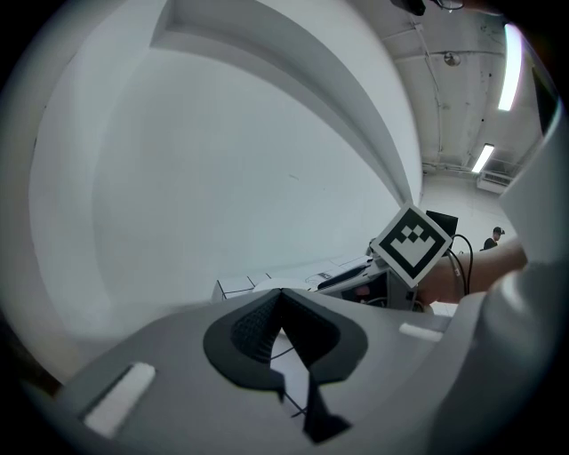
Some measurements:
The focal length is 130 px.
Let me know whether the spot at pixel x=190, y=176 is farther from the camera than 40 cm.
no
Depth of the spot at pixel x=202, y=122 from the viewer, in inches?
approx. 10.2 in
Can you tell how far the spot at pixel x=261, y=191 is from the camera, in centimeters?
approx. 40.3 cm
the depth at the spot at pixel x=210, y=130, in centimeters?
approx. 27.7 cm
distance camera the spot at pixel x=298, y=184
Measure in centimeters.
approx. 47.5 cm
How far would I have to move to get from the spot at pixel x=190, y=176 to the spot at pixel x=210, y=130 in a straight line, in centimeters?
approx. 13.0 cm
